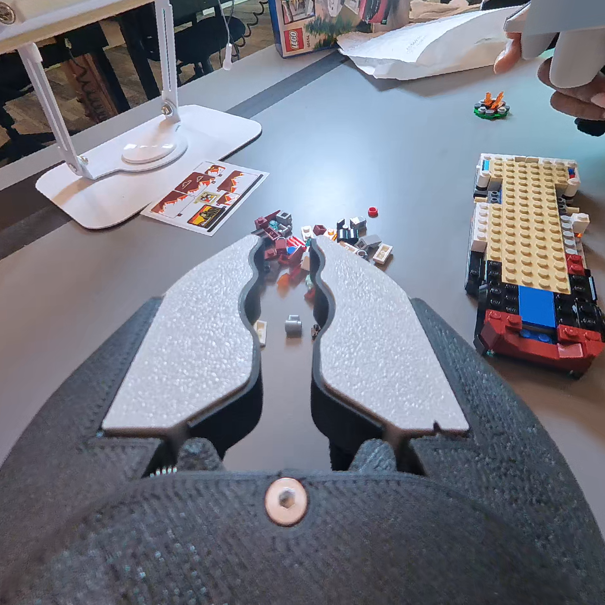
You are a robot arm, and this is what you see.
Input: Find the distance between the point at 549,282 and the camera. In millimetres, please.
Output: 197
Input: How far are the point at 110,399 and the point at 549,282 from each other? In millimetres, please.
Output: 218
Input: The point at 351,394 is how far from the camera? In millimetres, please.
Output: 72
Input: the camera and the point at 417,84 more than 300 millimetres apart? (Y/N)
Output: Y.
